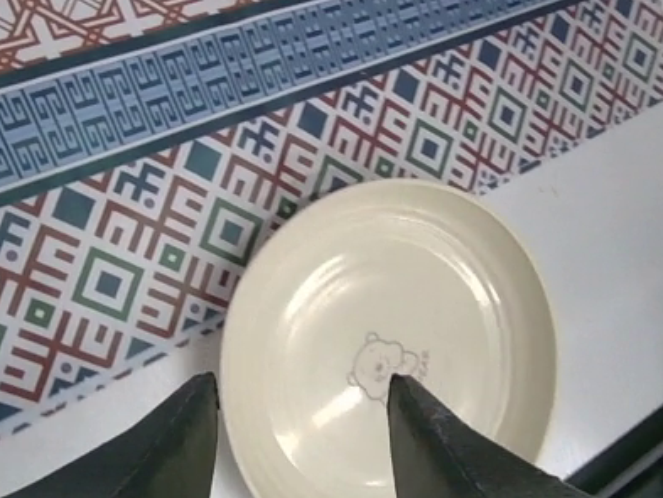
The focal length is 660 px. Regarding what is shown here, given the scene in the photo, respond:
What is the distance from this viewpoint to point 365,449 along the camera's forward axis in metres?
0.342

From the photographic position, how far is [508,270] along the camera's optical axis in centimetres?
37.6

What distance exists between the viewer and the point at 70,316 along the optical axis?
27.8 cm

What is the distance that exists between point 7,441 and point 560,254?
324 mm

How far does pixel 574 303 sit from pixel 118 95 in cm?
29.4

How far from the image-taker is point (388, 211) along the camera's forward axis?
34.3 cm

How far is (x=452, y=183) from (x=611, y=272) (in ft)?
0.459

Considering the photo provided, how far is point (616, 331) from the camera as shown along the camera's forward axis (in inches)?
17.14

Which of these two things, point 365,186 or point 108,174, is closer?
point 108,174

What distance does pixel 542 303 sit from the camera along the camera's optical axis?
0.372 meters

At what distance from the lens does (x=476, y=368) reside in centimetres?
37.9

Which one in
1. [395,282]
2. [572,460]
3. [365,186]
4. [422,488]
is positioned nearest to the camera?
[422,488]

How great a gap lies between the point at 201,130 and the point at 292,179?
5.1 centimetres

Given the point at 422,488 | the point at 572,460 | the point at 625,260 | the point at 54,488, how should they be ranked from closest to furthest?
the point at 54,488 → the point at 422,488 → the point at 572,460 → the point at 625,260

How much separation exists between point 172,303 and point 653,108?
351 mm

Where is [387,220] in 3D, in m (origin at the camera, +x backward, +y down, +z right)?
(-0.348, -0.014, 0.029)

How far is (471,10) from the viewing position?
38.9 centimetres

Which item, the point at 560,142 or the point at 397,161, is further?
the point at 560,142

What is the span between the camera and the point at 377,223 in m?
0.345

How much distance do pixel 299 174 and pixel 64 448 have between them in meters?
0.167

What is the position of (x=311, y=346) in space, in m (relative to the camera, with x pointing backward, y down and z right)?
(-0.330, 0.049, -0.010)

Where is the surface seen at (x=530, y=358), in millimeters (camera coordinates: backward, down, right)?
(-379, 63, 114)

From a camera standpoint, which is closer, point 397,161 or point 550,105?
point 397,161
